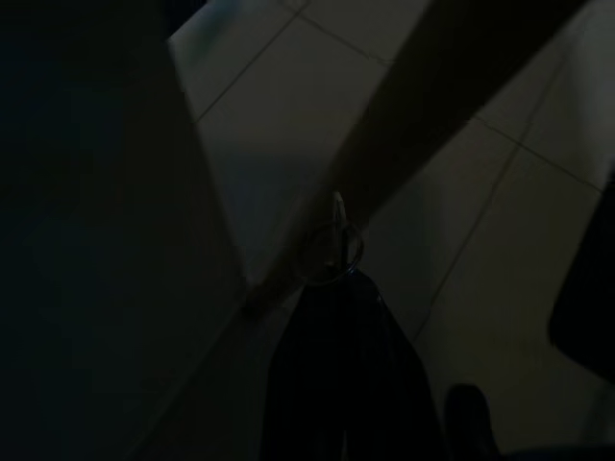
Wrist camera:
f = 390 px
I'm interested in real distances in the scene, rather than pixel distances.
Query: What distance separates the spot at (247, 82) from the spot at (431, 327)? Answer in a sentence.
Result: Taking depth into account, the spot at (247, 82) and the spot at (431, 327) are 61.5 centimetres apart.
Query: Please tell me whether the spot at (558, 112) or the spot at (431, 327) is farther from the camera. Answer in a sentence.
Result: Between the spot at (558, 112) and the spot at (431, 327), the one lying at greater depth is the spot at (558, 112).
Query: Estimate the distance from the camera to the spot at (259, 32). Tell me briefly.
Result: The depth of the spot at (259, 32) is 85.0 centimetres.
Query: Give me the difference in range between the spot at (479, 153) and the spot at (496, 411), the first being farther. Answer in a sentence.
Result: The depth of the spot at (479, 153) exceeds that of the spot at (496, 411) by 17.2 centimetres.
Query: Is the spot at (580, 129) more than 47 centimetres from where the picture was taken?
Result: Yes
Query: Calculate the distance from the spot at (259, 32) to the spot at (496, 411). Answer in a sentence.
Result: The real-world distance between the spot at (259, 32) and the spot at (496, 411) is approximately 88.6 centimetres.
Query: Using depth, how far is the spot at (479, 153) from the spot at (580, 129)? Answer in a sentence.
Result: Measured in 3D, the distance from the spot at (479, 153) to the spot at (580, 129) is 25.6 centimetres.
